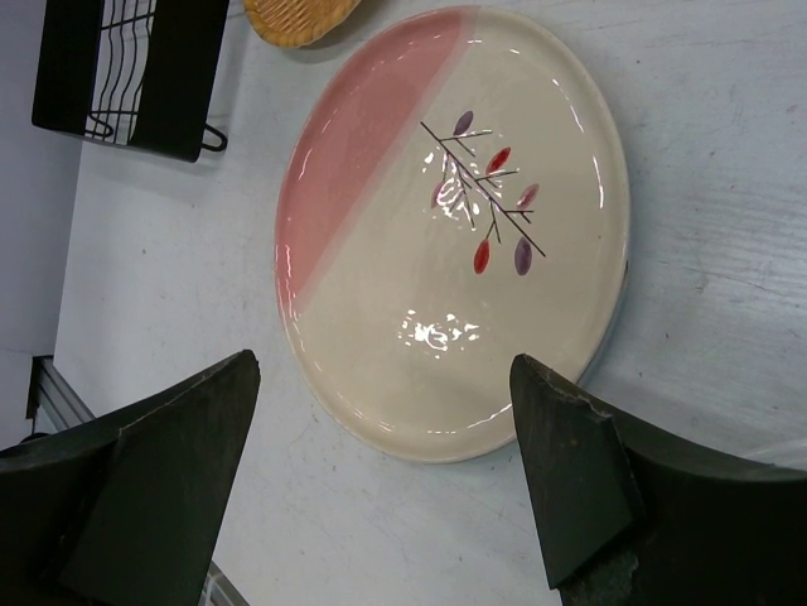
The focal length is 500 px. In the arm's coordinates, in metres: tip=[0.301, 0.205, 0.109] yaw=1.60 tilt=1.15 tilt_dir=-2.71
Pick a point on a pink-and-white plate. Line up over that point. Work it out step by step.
Pink-and-white plate: at (455, 207)
Going straight down, the gripper lands at: (507, 366)
Gap right in the picture: about -0.023 m
Gap up in the picture: about 0.072 m
Picture right, in the arm's axes = (cos(yaw), sin(yaw)) = (cos(1.60), sin(1.60)) = (-0.029, 1.000)
Picture up, in the arm's axes = (-sin(yaw), cos(yaw)) = (-1.000, -0.029)
Move = gap right * picture right + gap up * picture up = -0.023 * (-0.029, 1.000) + 0.072 * (-1.000, -0.029) = (-0.071, -0.025) m
Goal = tip + move = (0.301, 0.205) + (-0.071, -0.025) = (0.230, 0.180) m
Length of the move = sqrt((-0.071)^2 + (-0.025)^2) = 0.075 m
Lined up before moving (within 0.02 m)? 0.075 >= 0.02, so no
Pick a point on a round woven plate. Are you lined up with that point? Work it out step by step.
Round woven plate: at (281, 22)
Going straight down, the gripper lands at: (507, 366)
Gap right in the picture: about -0.166 m
Gap up in the picture: about 0.231 m
Picture right, in the arm's axes = (cos(yaw), sin(yaw)) = (cos(1.60), sin(1.60)) = (-0.029, 1.000)
Picture up, in the arm's axes = (-sin(yaw), cos(yaw)) = (-1.000, -0.029)
Move = gap right * picture right + gap up * picture up = -0.166 * (-0.029, 1.000) + 0.231 * (-1.000, -0.029) = (-0.226, -0.173) m
Goal = tip + move = (0.301, 0.205) + (-0.226, -0.173) = (0.075, 0.032) m
Length of the move = sqrt((-0.226)^2 + (-0.173)^2) = 0.285 m
Lined up (within 0.02 m)? 0.285 >= 0.02, so no
